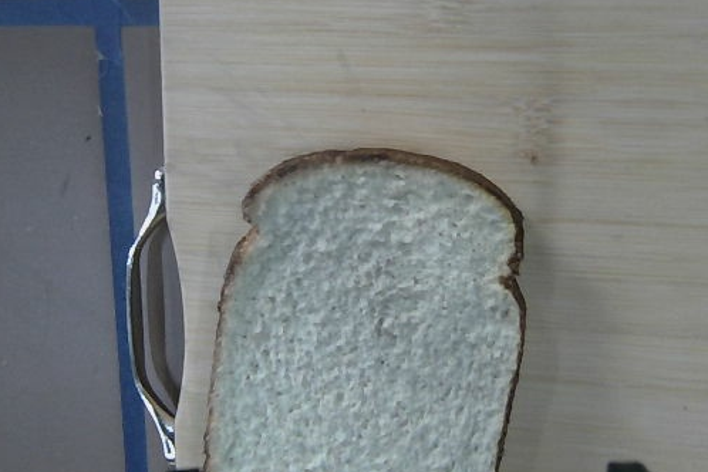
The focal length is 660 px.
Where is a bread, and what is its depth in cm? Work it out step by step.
Position in the image: (371, 306)
Edges: (218, 324), (518, 362)
Size in pixels = √((518 − 218)² + (362 − 324)²) = 302 px
Actual size ≈ 9.8 cm
Distance = focal length × actual size / size in pixels = 660 × 9.8 / 302 = 21.4 cm
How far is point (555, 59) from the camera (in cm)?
20.3
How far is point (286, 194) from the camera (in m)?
0.209
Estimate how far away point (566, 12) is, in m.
0.200
